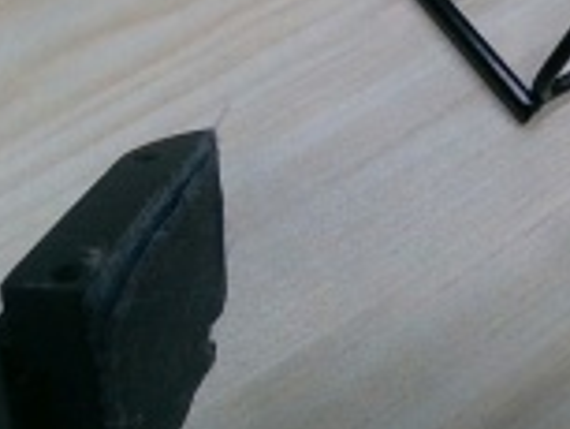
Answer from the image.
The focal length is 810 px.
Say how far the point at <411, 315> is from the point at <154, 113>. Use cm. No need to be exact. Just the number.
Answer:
6
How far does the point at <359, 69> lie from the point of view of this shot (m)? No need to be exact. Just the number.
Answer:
0.16
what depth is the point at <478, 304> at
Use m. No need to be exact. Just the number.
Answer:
0.13
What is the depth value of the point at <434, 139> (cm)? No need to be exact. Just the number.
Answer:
15
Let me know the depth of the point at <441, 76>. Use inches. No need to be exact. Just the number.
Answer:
6
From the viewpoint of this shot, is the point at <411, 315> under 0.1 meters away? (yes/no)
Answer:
no
